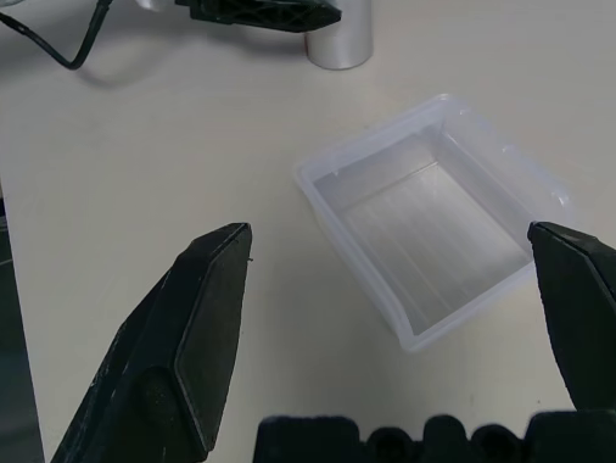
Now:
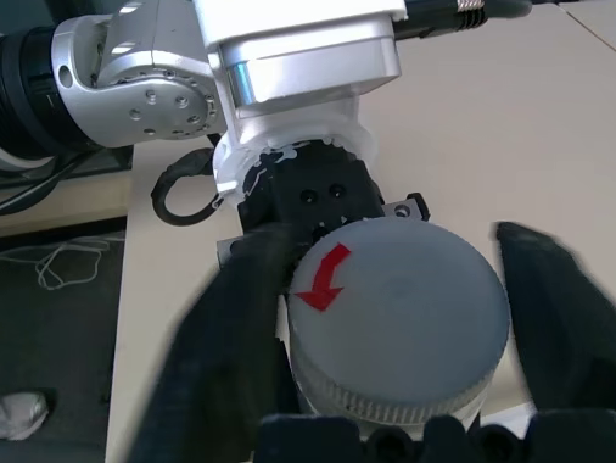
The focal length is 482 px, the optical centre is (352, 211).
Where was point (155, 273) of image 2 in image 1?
[32, 112]
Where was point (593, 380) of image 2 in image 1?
on the gripper
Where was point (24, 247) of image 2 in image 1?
out of view
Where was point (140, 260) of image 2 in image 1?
[14, 106]
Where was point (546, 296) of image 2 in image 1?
on the gripper
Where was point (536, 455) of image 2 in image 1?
on the gripper
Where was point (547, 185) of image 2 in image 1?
out of view
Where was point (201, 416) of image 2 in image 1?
on the gripper
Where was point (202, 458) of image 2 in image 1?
on the gripper
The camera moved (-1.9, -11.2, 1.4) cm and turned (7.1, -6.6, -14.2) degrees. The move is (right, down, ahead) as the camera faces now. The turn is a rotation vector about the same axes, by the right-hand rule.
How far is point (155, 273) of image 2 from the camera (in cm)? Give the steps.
In image 1: (32, 112)
Lens distortion: small
Corrected for the turn = (32, 112) rotated by (-7.1, 6.6, 14.2) degrees = (136, 115)
Disparity in y = 115 - 273 = -158 px
Pixels from centre = 115 - 211 = -96 px
Depth = (focal length · move down - pixels from centre · move ahead) / disparity = (482 · (-11.2) - (-96) · 1.4) / (-158) = (-5398.4 - (-134.4)) / (-158) = -5264 / (-158) = 33.3 cm
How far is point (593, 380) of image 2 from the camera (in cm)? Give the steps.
In image 1: it moves with the camera, so can't triangulate
Depth by eye ≈ 7.9 cm
